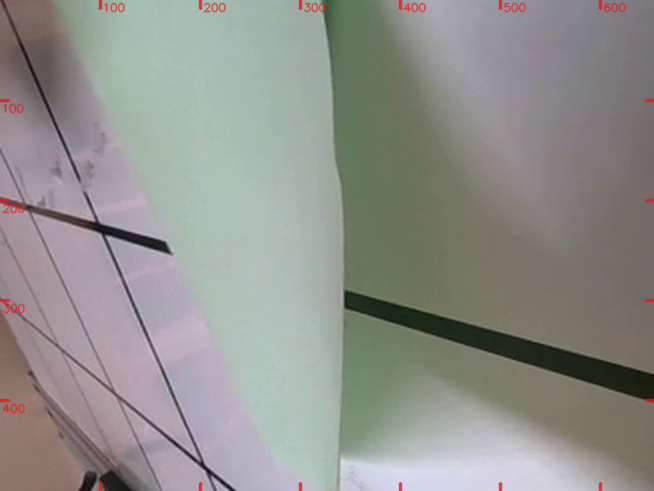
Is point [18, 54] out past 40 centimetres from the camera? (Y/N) N.
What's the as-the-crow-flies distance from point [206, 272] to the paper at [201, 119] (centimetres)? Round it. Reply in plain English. Just about 4 centimetres.
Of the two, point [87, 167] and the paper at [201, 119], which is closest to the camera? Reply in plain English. The nearer one is the paper at [201, 119].
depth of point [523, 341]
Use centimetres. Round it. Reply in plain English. About 9 centimetres.
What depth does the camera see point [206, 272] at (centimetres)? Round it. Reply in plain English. Roughly 16 centimetres from the viewpoint.
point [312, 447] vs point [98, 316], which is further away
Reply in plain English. Point [98, 316] is further away.
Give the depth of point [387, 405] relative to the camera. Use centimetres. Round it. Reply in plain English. It's roughly 13 centimetres from the lens.
